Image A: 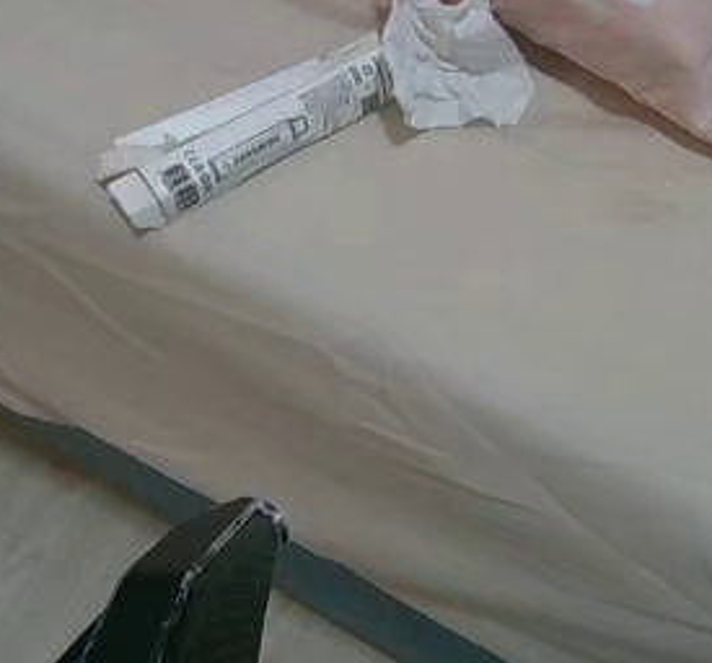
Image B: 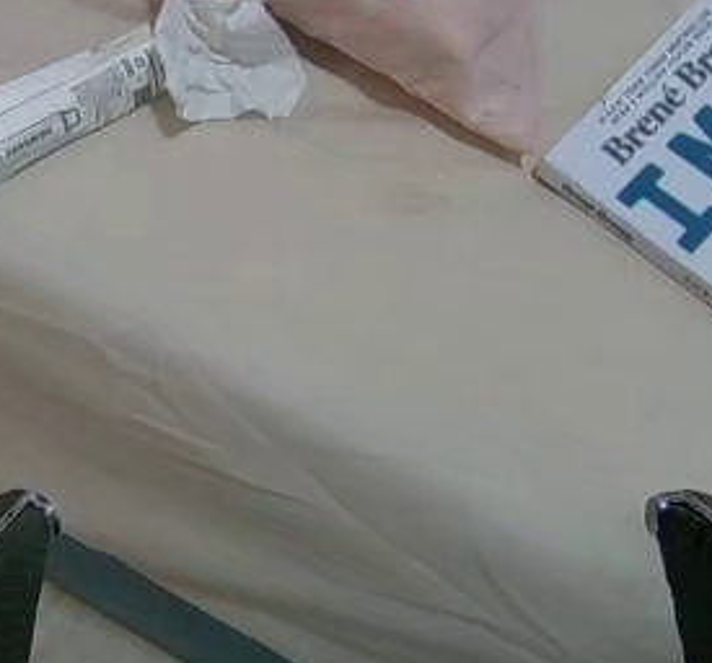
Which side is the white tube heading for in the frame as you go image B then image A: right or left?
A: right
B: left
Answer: A: right
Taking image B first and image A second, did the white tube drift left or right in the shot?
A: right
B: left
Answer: A: right
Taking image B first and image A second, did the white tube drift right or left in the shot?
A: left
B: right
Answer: B: right
